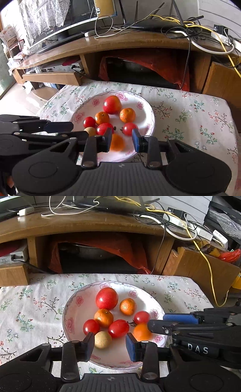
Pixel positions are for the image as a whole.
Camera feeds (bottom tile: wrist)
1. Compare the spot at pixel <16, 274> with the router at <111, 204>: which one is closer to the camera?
spot at pixel <16, 274>
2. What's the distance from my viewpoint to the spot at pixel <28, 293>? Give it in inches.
10.3
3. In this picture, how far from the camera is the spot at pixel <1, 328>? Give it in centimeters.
17.8
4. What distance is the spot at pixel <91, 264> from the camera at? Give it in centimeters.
42.4
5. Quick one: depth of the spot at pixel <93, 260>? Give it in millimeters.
428
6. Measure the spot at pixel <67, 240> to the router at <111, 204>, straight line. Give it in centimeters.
19.3
